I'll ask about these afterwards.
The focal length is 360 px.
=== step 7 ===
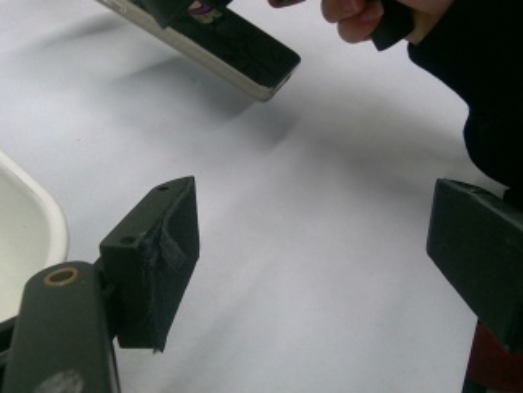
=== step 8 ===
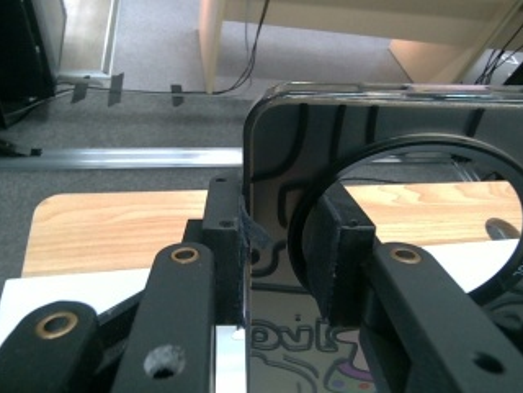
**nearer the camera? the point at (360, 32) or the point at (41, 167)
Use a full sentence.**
In the depth comparison of the point at (360, 32) and the point at (41, 167), the closer one is the point at (41, 167).

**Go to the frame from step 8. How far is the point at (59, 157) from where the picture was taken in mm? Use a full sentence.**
Along the camera's viewing axis, the point at (59, 157) is 1194 millimeters out.

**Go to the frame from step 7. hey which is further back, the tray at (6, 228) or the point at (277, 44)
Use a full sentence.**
Of the tray at (6, 228) and the point at (277, 44), the one with the larger depth is the point at (277, 44).

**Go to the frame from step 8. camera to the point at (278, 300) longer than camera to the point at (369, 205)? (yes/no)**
No

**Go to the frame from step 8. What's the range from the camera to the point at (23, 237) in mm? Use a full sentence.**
The point at (23, 237) sits 996 millimeters from the camera.

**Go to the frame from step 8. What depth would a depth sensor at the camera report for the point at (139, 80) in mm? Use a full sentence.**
Along the camera's viewing axis, the point at (139, 80) is 1565 millimeters out.

